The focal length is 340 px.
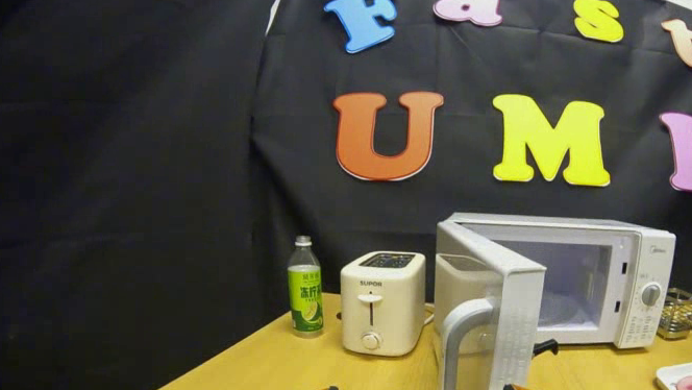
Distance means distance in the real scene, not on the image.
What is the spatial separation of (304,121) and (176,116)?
15.73 inches

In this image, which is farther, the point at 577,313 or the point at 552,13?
the point at 552,13

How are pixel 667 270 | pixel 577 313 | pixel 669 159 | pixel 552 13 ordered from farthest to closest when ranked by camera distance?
pixel 552 13
pixel 669 159
pixel 577 313
pixel 667 270

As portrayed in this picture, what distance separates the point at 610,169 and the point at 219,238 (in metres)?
1.153

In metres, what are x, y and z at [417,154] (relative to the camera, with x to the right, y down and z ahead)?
(0.196, -0.131, 0.920)

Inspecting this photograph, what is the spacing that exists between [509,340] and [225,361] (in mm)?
469

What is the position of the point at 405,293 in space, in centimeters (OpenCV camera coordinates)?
(8.8, 16.9, 47.7)

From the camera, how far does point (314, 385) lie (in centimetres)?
39.5

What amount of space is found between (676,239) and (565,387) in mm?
765

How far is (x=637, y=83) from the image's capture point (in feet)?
2.338

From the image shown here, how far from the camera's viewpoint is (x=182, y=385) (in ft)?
1.237

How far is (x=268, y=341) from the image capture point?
546 millimetres

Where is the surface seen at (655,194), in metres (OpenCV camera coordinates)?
(0.874, -0.047, 0.658)

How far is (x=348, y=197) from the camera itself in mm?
962

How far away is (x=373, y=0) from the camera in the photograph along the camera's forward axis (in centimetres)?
101.0

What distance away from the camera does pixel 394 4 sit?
989mm

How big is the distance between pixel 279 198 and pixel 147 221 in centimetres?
42.4

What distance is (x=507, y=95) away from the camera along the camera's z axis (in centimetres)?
85.8

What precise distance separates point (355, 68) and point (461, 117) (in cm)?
38.1

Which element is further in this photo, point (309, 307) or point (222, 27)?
point (222, 27)

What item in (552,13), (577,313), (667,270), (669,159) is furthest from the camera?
(552,13)

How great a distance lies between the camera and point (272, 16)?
1089 mm

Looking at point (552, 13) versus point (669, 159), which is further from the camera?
point (552, 13)
